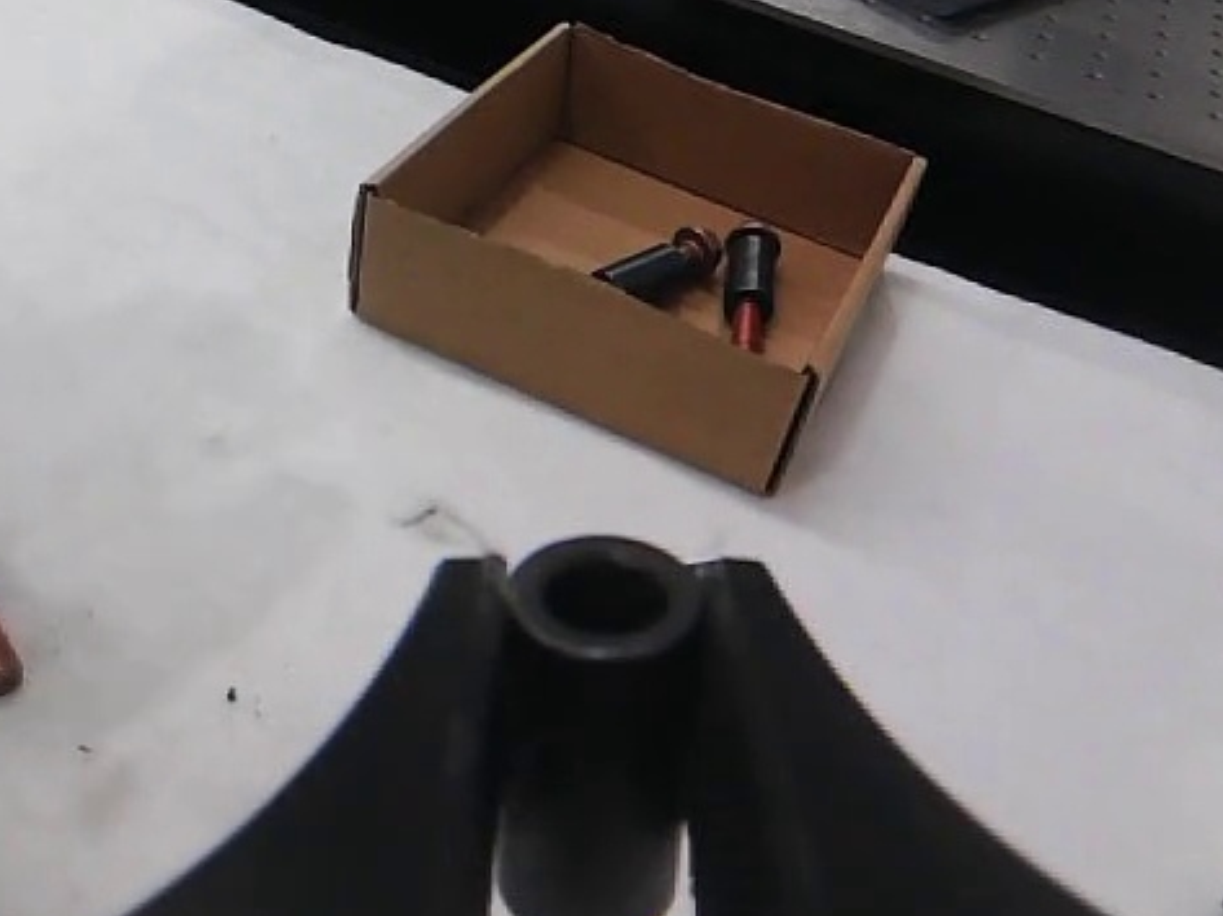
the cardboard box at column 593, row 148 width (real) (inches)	6.0
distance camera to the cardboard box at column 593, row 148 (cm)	52.3
